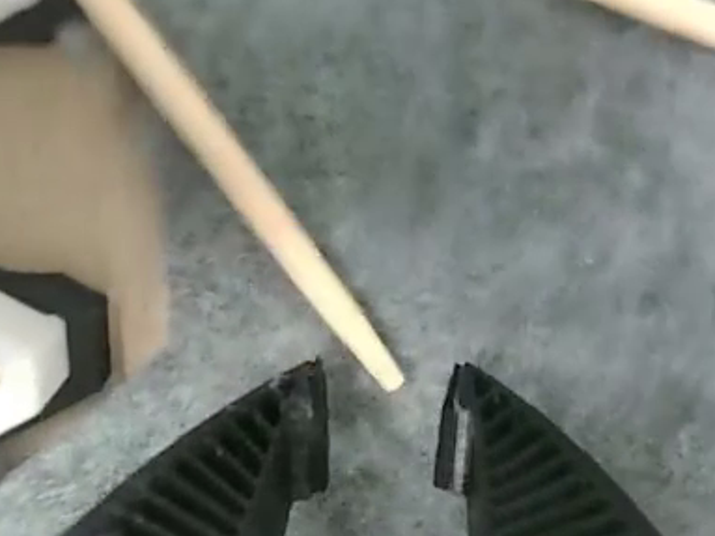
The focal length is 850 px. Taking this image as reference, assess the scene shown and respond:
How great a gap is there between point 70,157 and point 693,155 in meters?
0.102

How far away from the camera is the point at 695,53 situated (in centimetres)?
13.7

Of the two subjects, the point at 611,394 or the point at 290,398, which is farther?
the point at 611,394

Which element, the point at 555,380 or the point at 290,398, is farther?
the point at 555,380

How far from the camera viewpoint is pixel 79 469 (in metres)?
0.146

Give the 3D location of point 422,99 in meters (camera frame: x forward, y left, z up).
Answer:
(0.136, -0.011, 0.027)

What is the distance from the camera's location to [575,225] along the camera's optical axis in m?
0.142

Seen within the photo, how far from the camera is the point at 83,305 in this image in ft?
0.453

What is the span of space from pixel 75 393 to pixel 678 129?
108mm

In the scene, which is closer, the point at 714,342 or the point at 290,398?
the point at 290,398

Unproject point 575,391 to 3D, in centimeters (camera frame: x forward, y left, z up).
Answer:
(14.8, -3.8, -2.1)

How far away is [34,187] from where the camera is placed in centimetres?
13.7

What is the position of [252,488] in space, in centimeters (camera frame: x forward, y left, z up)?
(10.3, 1.3, -2.7)

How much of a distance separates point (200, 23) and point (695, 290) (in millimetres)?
93

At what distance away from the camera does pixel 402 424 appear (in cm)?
14.7

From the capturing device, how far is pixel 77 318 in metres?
0.137

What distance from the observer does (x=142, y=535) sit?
3.64 inches

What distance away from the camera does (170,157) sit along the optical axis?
137 millimetres

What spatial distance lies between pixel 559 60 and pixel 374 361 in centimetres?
5.8

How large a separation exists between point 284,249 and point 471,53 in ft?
0.142
